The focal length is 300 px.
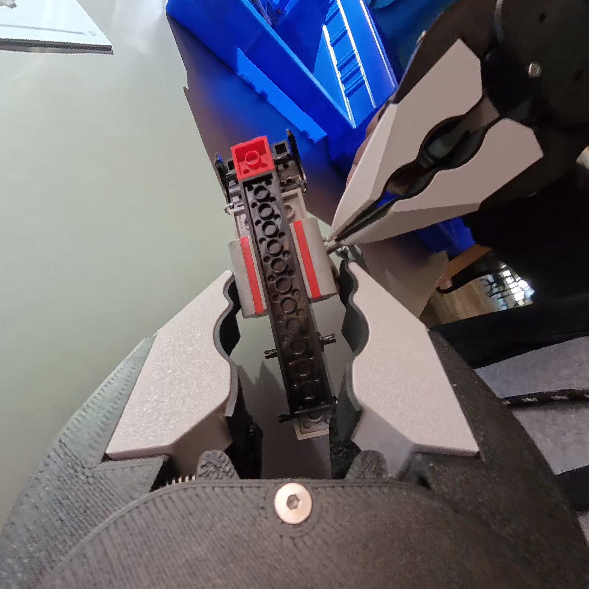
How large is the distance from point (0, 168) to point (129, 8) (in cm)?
17.1

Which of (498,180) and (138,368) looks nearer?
(138,368)

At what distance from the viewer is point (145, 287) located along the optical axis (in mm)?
141

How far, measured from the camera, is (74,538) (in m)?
0.049

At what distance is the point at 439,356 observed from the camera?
0.084 m

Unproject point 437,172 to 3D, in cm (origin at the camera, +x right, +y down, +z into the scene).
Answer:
(6.2, -5.3, 13.3)

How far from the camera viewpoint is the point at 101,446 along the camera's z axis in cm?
6.2

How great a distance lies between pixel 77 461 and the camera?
5.9 cm

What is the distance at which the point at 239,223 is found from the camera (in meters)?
0.131

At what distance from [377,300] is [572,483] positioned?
159 mm

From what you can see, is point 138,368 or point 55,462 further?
point 138,368

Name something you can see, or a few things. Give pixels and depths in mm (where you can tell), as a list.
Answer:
- pale green table (48, 192): 125 mm
- blue parts bin (282, 36)
- lego model (282, 282): 117 mm

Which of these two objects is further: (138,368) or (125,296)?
(125,296)

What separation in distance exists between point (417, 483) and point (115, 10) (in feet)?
0.956

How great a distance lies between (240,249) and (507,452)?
4.02 inches

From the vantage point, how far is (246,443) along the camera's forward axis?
148 mm

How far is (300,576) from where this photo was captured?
42 millimetres

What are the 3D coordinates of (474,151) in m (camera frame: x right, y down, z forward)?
(0.080, -0.063, 0.136)
